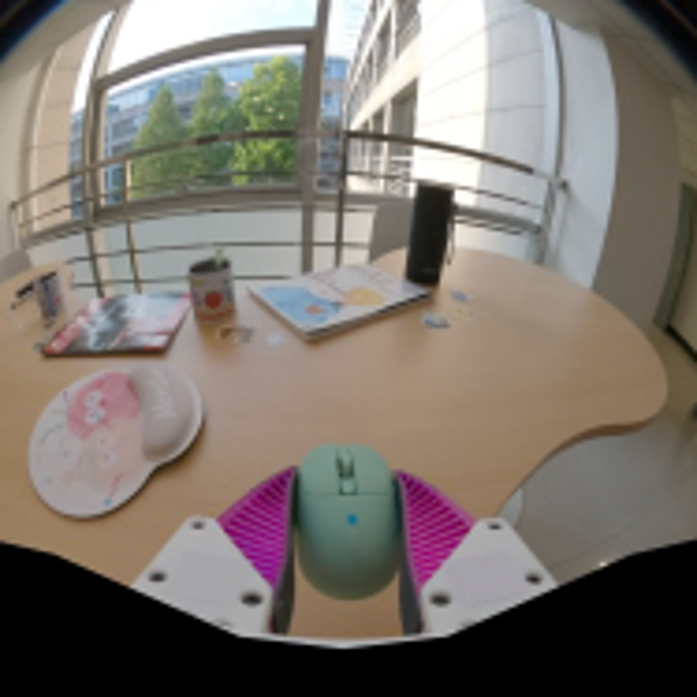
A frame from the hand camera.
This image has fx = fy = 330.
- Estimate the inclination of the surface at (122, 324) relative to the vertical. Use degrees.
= 89
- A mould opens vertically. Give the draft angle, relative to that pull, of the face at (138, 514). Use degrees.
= 90
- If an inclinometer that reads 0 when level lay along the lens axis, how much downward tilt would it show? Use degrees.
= 34
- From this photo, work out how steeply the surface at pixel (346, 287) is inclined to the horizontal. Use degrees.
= 1
